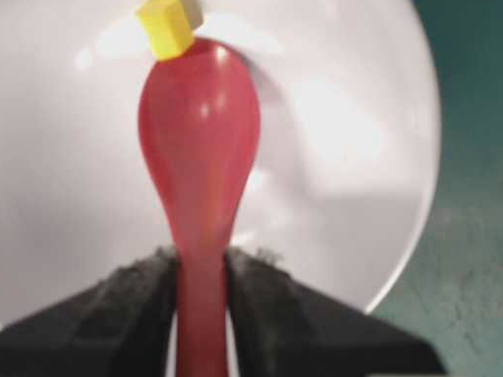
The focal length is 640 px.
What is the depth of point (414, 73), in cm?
16.2
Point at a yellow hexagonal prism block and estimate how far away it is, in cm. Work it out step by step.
Location: (166, 26)
Endpoints: (145, 33), (189, 18)
Apparent size = sqrt((189 - 145)^2 + (33 - 18)^2) = 46 px
True size: about 1.4 cm
Depth = focal length * true size / apparent size = 640 * 1.4 / 46 = 19.5 cm
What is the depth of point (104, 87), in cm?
21.9
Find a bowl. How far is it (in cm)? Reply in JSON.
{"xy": [20, 186], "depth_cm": 22.0}
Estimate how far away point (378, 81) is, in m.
0.176
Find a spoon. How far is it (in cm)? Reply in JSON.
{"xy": [199, 154], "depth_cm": 17.8}
